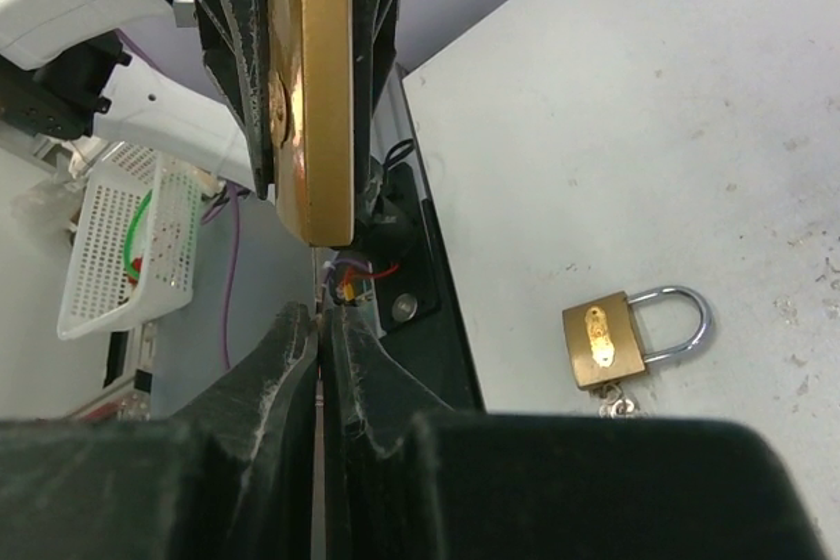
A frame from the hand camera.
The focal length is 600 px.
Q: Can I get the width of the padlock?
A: 53 millimetres.
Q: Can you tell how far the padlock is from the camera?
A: 446 millimetres.
